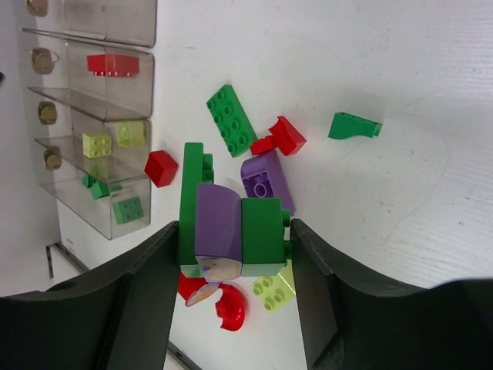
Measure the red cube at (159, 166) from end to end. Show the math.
True size ~ 4.0 cm
Edges: (149, 154), (171, 180)
Size in pixels = sqrt((171 - 149)**2 + (180 - 154)**2) = 34 px
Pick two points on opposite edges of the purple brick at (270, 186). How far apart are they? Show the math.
True size ~ 3.7 cm
Edges: (247, 194), (286, 181)
Size in pixels = sqrt((286 - 247)**2 + (194 - 181)**2) = 41 px
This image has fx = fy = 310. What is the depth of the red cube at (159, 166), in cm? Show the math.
Distance from the camera = focal length * true size / size in pixels = 310 * 4.0 / 34 = 36.5 cm
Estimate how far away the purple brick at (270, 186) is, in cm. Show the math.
Distance from the camera = focal length * true size / size in pixels = 310 * 3.7 / 41 = 28.0 cm
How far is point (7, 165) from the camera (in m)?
0.62
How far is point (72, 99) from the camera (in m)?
0.43
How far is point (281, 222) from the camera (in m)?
0.14
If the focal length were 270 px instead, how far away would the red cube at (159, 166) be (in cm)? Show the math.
Distance from the camera = focal length * true size / size in pixels = 270 * 4.0 / 34 = 31.8 cm
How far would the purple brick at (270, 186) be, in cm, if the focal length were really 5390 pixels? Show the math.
Distance from the camera = focal length * true size / size in pixels = 5390 * 3.7 / 41 = 486.4 cm
